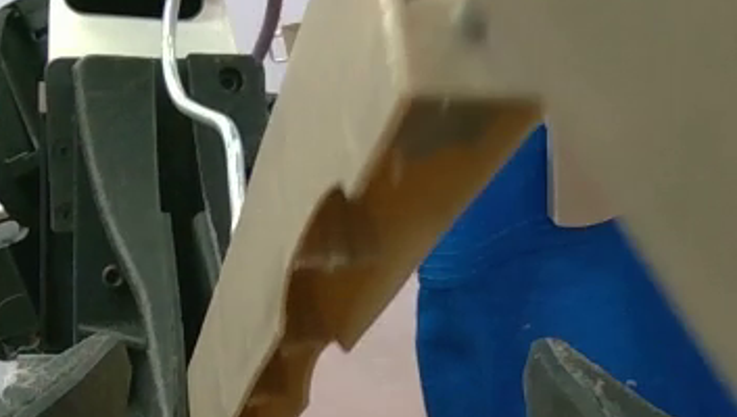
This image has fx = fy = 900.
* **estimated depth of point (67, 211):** 10 inches
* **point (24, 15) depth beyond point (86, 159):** 3 inches
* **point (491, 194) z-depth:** 8 inches
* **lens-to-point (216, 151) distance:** 10 inches
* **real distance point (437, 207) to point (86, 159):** 7 inches
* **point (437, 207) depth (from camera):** 3 inches
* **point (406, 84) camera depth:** 3 inches
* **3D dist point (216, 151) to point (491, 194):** 3 inches
